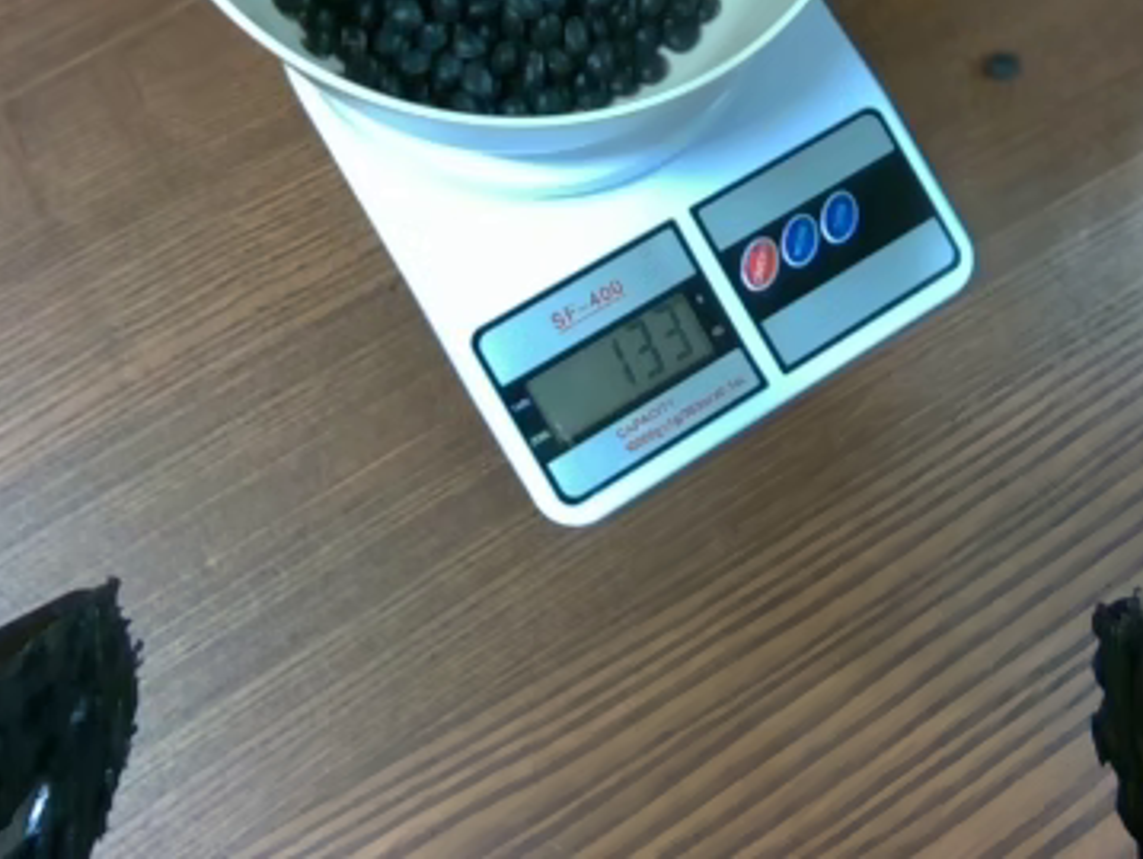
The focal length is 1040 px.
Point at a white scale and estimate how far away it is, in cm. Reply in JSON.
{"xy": [646, 304], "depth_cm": 29.5}
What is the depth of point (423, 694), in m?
0.286
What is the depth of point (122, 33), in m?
0.313
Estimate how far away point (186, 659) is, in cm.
28.0
